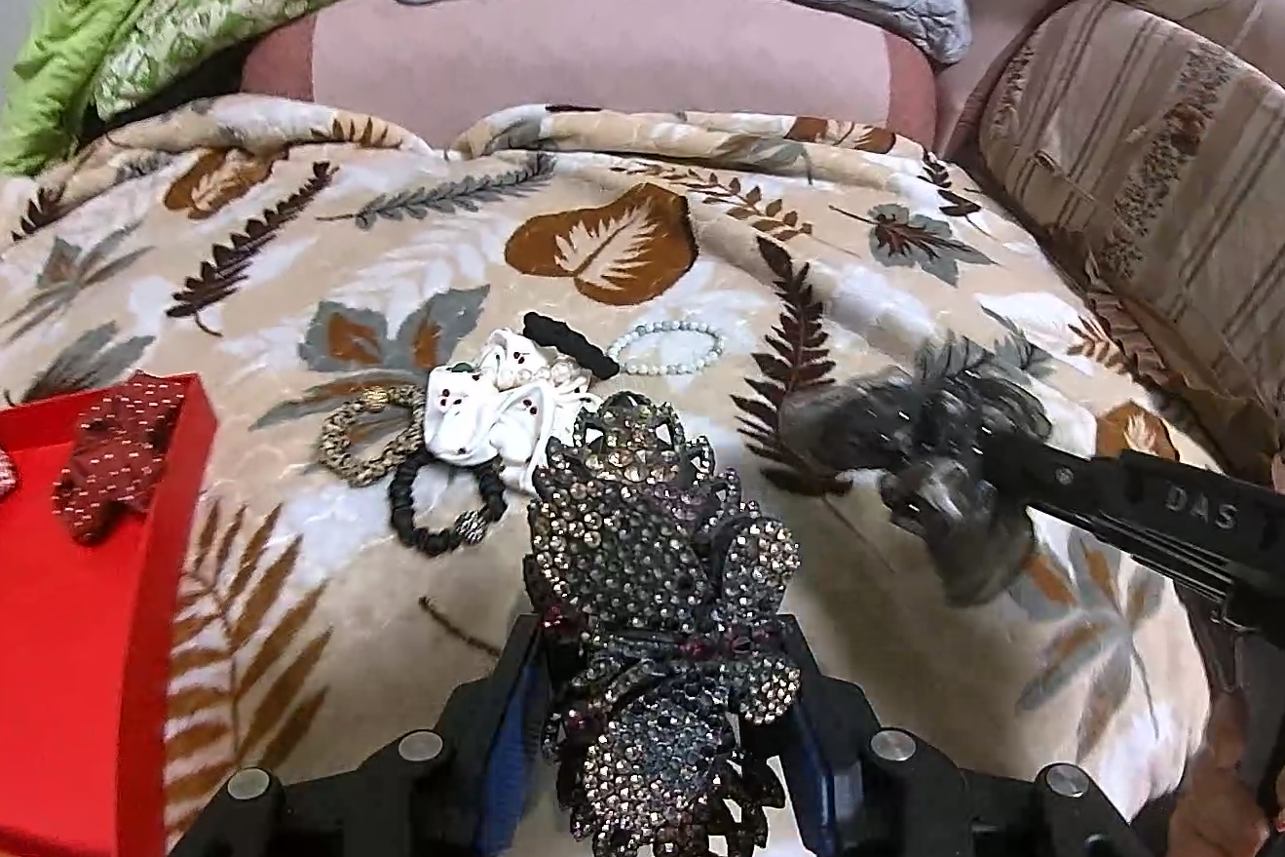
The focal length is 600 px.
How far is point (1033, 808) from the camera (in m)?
0.06
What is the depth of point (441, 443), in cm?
24.1
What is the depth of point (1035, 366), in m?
0.37
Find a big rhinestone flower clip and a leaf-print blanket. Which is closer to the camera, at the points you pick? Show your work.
Big rhinestone flower clip: at (662, 604), depth ≈ 10.0 cm
Leaf-print blanket: at (564, 235), depth ≈ 38.6 cm
Compare the depths: 10.0 < 38.6
Answer: big rhinestone flower clip
